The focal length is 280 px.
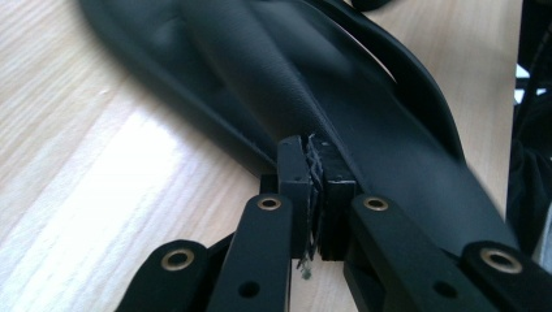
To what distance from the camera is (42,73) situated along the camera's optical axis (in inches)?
5.25

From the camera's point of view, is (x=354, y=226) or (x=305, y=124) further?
(x=305, y=124)

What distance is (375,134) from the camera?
6.75 inches

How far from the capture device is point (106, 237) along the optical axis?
12.0 centimetres

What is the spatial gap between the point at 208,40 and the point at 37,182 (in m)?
0.10

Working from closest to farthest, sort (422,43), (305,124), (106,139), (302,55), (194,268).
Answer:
1. (194,268)
2. (305,124)
3. (106,139)
4. (302,55)
5. (422,43)

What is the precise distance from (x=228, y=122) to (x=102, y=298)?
0.298ft

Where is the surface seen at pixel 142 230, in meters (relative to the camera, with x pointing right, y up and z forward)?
(-0.059, -0.033, 0.125)

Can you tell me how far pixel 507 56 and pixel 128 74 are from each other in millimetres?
329

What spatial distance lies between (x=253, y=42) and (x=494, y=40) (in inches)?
11.00

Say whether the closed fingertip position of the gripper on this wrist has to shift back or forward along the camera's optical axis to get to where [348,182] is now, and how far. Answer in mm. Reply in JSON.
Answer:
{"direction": "back", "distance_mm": 34}

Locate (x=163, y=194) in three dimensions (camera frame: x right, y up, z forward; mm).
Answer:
(-53, -18, 132)

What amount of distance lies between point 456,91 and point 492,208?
96 millimetres

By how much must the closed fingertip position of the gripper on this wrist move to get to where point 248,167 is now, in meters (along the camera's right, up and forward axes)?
(-0.024, -0.004, 0.031)

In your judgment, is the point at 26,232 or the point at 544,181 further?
the point at 544,181

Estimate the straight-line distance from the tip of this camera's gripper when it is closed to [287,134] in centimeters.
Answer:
1.2

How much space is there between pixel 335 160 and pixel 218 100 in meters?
0.08

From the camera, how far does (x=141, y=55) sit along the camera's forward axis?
0.14 meters

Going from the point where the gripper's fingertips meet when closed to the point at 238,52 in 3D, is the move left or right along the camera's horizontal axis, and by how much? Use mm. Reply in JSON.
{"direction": "left", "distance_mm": 25}

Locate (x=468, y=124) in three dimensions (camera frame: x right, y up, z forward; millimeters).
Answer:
(150, 25, 219)

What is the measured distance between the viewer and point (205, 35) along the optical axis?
0.13 meters

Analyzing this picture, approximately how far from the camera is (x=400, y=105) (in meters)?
0.18

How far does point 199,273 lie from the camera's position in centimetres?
5.6

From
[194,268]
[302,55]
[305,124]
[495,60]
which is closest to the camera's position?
[194,268]

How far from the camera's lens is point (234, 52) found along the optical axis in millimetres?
120

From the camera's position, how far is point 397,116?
0.18m
